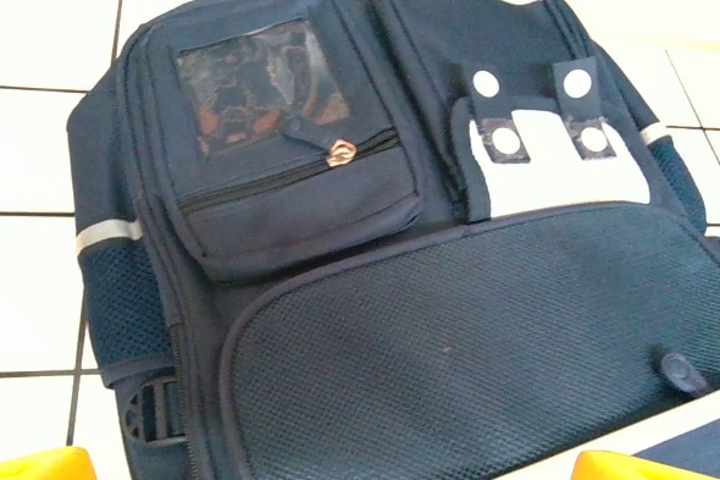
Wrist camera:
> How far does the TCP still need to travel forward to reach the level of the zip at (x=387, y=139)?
~17.6 cm
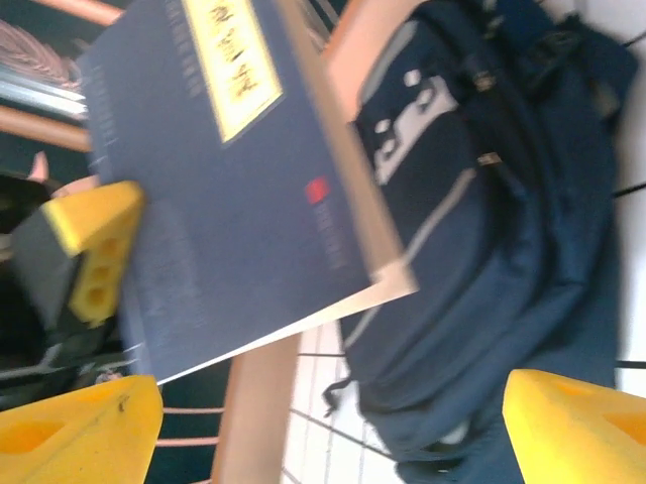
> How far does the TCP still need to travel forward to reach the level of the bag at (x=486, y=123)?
~22.7 cm
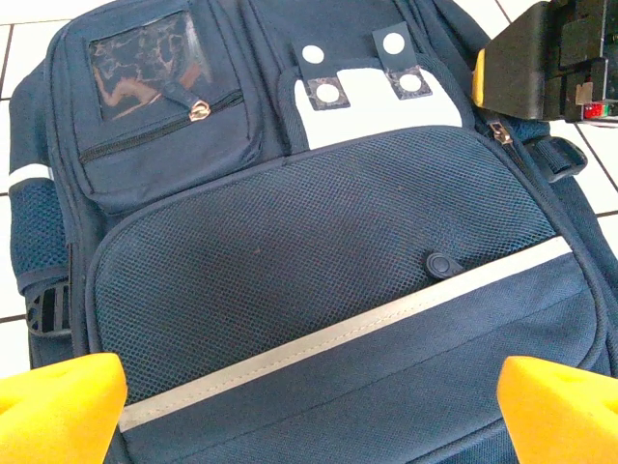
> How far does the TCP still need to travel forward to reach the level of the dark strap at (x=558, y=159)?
~17.4 cm
